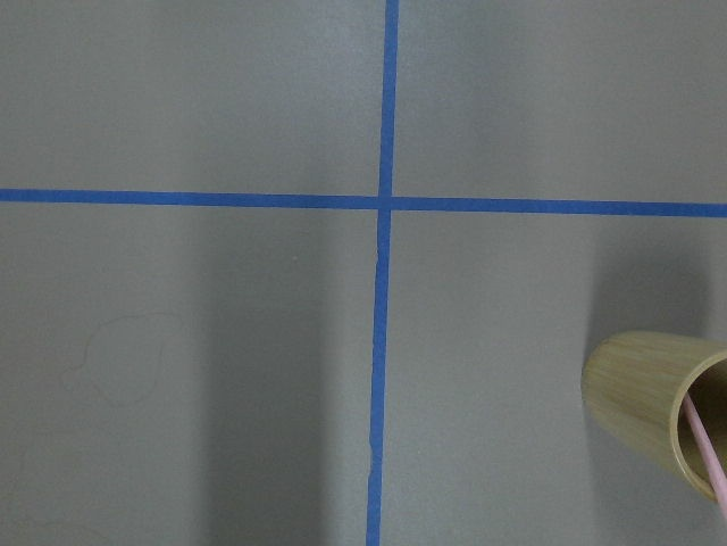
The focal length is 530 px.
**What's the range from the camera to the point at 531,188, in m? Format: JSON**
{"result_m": 0.393}

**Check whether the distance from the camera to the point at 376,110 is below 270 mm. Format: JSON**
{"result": false}

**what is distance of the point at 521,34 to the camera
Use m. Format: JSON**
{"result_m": 0.398}

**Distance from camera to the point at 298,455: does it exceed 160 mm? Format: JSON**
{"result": true}

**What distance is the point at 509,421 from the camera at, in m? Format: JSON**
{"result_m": 0.387}

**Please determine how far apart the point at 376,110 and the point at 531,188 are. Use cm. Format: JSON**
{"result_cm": 13.0}

